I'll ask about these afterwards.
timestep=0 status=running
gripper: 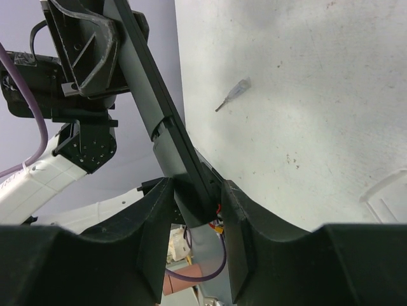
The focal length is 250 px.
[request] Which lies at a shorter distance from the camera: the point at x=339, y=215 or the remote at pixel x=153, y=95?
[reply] The remote at pixel x=153, y=95
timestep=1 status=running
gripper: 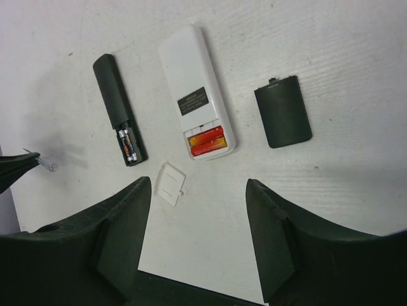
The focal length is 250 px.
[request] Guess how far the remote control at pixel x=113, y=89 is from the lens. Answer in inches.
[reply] 12.8 inches
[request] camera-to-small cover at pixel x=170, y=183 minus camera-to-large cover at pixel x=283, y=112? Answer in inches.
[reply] 3.8 inches
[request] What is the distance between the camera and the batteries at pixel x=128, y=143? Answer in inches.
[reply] 12.8 inches
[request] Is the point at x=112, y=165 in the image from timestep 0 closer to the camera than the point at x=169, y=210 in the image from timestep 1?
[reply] No
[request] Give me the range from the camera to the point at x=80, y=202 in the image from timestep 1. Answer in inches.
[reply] 17.5 inches
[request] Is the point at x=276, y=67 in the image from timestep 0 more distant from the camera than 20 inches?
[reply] No
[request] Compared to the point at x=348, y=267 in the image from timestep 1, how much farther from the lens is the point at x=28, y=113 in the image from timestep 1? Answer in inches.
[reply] 17.8 inches
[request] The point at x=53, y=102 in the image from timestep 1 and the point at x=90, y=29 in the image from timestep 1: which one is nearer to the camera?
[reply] The point at x=90, y=29 in the image from timestep 1
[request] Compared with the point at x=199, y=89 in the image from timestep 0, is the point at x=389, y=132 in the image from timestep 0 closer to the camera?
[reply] Yes
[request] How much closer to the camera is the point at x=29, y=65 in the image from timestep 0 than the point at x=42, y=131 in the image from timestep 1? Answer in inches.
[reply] 8.4 inches
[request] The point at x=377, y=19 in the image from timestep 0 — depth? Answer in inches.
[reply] 6.3 inches
